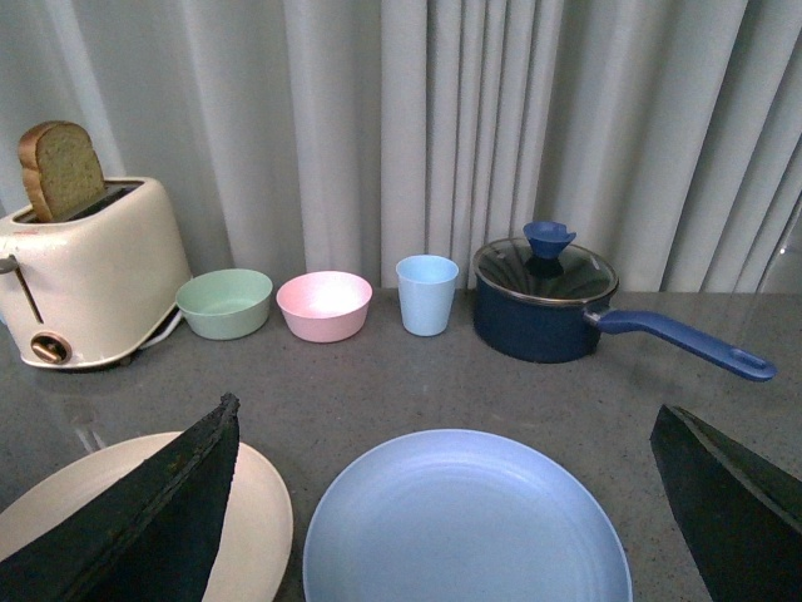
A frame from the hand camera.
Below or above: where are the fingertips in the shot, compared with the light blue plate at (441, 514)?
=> Above.
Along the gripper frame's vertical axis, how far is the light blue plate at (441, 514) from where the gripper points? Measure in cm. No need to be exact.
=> Down: 27 centimeters.
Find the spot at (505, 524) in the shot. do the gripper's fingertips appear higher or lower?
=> Higher.
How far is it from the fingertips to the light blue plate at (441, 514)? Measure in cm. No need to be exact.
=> ~32 centimeters.
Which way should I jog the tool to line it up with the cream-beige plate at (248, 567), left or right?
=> Left.
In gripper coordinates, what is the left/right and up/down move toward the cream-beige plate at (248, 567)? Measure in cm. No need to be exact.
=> Left: 12 centimeters, down: 26 centimeters.
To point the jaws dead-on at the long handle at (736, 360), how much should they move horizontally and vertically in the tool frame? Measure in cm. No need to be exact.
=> Right: 28 centimeters, down: 18 centimeters.
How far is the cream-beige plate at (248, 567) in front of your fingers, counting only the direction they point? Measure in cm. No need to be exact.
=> ~13 centimeters.
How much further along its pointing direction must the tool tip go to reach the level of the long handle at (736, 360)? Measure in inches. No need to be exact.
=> ~11 inches.
